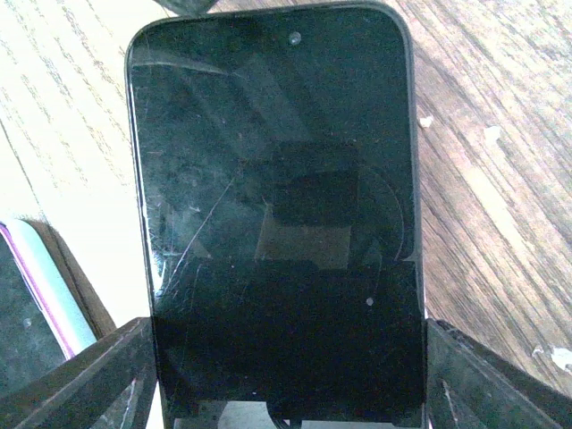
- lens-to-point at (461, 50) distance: 12.9 cm
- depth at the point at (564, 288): 11.3 cm
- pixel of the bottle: Not in the image
